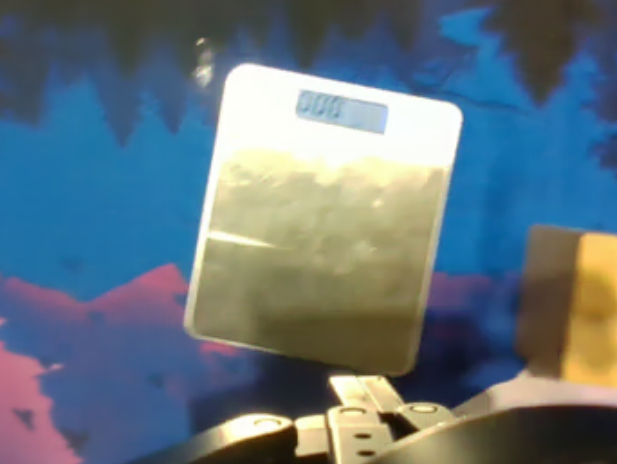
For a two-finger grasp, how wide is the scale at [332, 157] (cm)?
10.6

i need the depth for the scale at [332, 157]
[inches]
14.5

